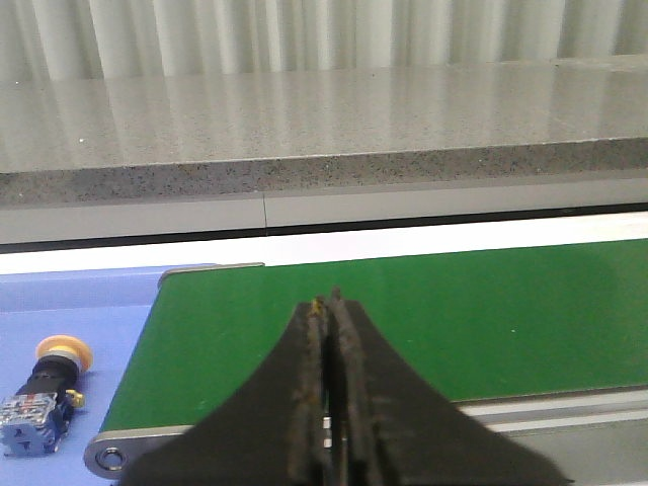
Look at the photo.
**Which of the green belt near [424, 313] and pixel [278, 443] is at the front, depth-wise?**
Pixel [278, 443]

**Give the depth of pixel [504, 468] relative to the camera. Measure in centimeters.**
About 5.7 cm

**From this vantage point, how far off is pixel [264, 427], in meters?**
About 0.066 m

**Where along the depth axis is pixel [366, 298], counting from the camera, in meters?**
About 0.339 m

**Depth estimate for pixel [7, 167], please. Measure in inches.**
About 20.9 in

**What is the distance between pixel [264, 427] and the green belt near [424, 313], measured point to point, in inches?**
About 10.6 in

